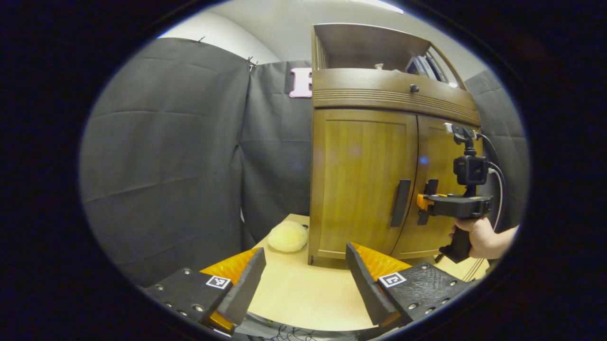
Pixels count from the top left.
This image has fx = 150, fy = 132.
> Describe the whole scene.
A brown wooden cabinet with two doors and an open top compartment stands on a light surface, with dark fabric hung around it. A pale yellow rounded object lies to its left, and a hand on the right holds a black and orange device near the door handles. Two black and orange gripper jaws with square markers reach in from the bottom.
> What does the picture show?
A fisheye view shows a wooden cabinet surrounded by dark curtains, with gripper jaws in the foreground and a hand holding another gripper device at the right.
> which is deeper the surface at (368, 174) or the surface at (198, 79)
surface at (198, 79)
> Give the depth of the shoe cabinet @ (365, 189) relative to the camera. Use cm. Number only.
38.3
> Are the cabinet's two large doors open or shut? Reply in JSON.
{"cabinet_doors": "shut"}
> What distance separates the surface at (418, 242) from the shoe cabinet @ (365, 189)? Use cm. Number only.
31.3
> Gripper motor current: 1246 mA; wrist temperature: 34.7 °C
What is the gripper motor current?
The gripper motor current is 1246 mA.
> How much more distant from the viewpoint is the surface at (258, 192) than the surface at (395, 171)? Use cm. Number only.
67.7
